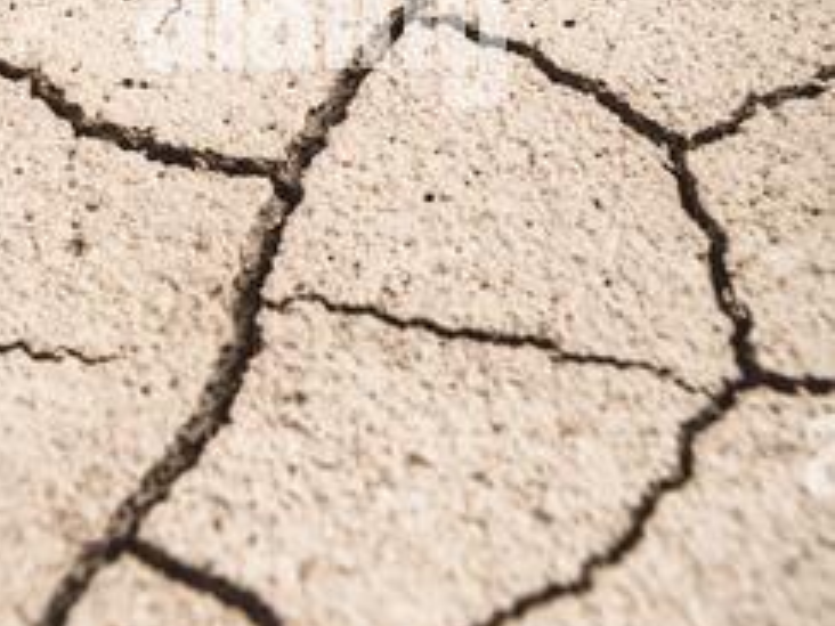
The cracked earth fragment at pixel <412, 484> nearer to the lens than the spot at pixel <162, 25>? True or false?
true

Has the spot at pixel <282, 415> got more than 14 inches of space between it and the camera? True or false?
true

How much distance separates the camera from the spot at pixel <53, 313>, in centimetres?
47.3 centimetres

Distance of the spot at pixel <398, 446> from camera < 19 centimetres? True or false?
false

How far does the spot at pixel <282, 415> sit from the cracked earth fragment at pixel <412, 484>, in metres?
0.034 metres

